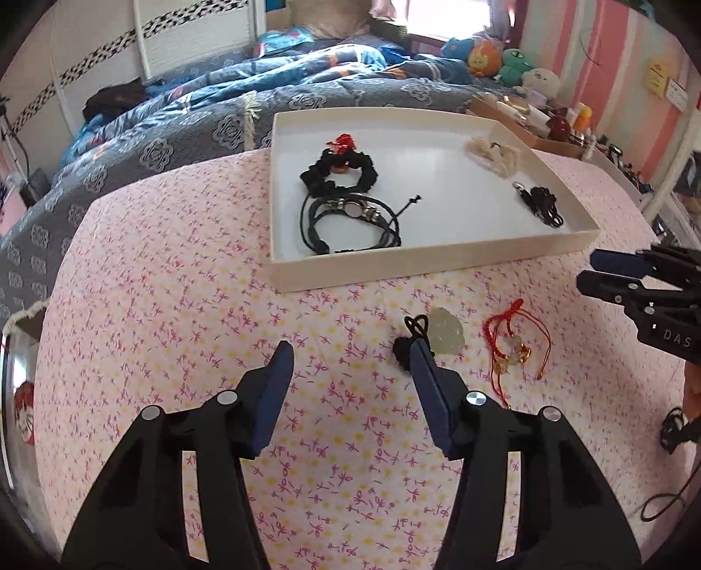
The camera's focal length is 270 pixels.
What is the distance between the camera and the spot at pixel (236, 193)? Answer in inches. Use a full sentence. The spot at pixel (236, 193) is at a depth of 9.4 in.
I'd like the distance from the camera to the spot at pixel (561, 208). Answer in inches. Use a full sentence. The z-distance from the camera to the spot at pixel (561, 208) is 9.8 in.
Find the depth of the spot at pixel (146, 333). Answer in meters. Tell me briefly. The depth of the spot at pixel (146, 333) is 0.153 m.
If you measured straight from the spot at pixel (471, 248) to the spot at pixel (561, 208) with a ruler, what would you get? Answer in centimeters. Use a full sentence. The straight-line distance between the spot at pixel (471, 248) and the spot at pixel (561, 208) is 20.2 cm.
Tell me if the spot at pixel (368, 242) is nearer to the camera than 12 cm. No
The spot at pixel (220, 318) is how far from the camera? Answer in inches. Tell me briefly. The spot at pixel (220, 318) sits 6.5 in from the camera.
